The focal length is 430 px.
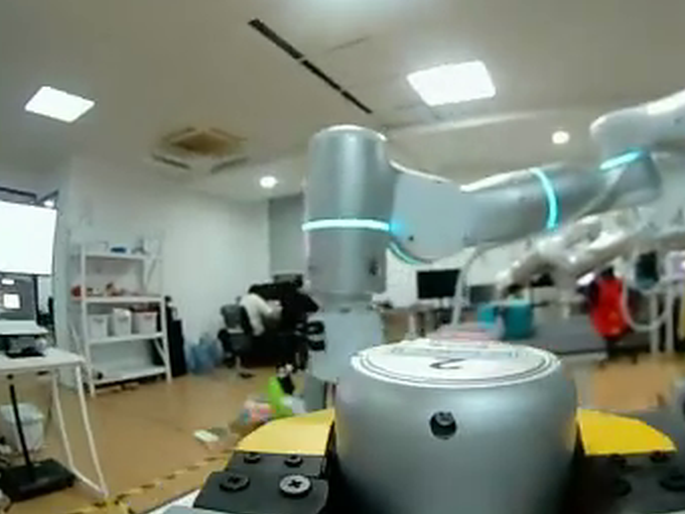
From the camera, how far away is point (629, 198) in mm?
566

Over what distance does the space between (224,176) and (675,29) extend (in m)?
4.963

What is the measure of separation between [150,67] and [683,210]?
3.569 metres

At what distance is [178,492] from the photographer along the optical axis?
192.8cm

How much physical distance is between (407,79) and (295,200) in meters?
2.999

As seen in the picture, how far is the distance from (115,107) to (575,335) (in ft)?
12.684

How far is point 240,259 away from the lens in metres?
5.930

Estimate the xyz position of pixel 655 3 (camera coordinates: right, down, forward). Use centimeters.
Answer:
(182.0, -160.0, 175.1)

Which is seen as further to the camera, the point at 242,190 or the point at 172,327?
the point at 242,190

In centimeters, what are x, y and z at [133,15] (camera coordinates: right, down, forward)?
(-140.6, -139.6, 211.3)

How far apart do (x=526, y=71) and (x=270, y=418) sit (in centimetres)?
313.2

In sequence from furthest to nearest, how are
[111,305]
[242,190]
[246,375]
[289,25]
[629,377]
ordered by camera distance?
[242,190] > [246,375] > [111,305] > [629,377] > [289,25]

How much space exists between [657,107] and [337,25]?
2.349 m

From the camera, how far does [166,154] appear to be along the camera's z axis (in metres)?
4.520

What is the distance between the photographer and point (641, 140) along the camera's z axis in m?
0.524

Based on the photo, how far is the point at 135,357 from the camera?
15.058 feet

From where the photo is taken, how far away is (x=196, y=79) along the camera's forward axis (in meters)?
3.008

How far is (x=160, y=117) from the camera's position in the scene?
3.593 meters

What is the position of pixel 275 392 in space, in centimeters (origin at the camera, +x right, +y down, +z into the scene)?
(-48.8, 89.4, 276.5)

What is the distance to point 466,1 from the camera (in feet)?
6.941

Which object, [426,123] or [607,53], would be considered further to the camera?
[426,123]

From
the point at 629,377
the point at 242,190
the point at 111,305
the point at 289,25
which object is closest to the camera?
the point at 289,25

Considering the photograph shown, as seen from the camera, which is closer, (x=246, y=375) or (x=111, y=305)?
(x=111, y=305)
